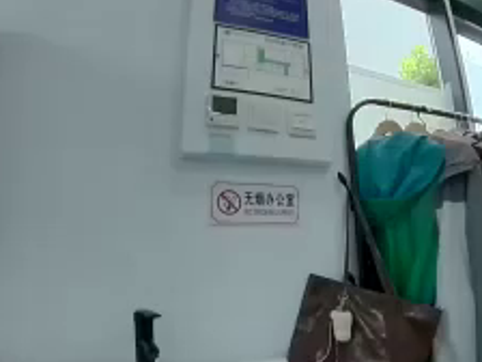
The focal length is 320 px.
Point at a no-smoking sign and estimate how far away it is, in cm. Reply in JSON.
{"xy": [237, 203], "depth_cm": 83.5}
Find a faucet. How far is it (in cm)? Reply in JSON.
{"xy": [147, 350], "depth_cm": 61.6}
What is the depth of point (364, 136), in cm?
97.1
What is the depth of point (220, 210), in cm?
81.8
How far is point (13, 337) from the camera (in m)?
0.60
